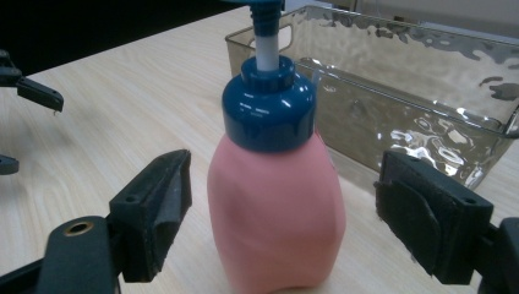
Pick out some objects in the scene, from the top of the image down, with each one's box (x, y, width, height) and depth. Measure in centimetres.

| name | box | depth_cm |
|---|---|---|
| pink pump bottle | [208, 0, 137, 294] | 10.9 |
| clear plastic bin | [225, 6, 294, 183] | 30.2 |

